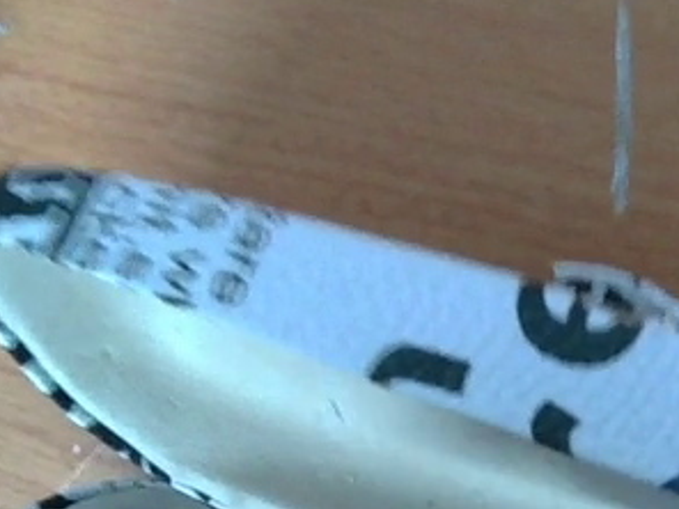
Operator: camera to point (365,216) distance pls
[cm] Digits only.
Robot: 11.5
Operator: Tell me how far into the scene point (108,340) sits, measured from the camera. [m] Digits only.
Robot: 0.102
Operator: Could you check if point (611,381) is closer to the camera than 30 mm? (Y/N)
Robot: N
